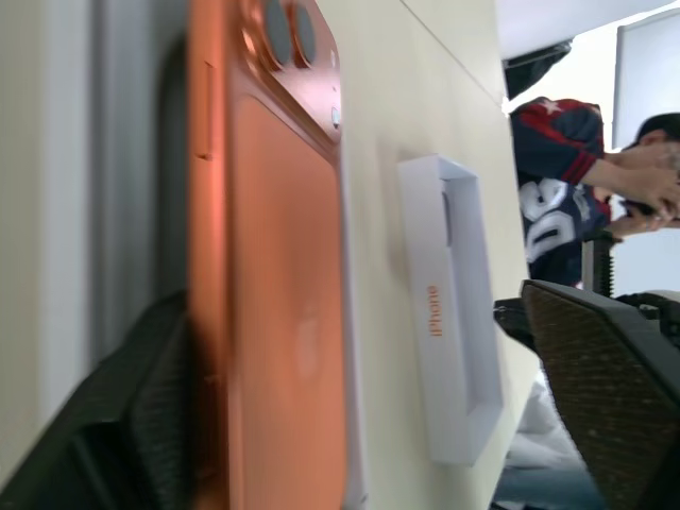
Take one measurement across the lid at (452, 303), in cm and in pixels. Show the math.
Physical size ≈ 20.2 cm
Endpoints: (436, 155), (471, 466)
Size in pixels = √((471 − 436)² + (466 − 155)²) = 313 px
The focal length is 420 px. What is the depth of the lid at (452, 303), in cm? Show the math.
Distance = focal length × physical size ÷ size in pixels = 420 × 20.2 ÷ 313 = 27.1 cm
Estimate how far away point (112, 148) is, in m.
0.10
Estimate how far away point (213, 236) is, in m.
0.08
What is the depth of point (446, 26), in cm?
42.0
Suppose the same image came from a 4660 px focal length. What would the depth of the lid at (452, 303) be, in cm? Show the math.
Distance = focal length × physical size ÷ size in pixels = 4660 × 20.2 ÷ 313 = 300.7 cm
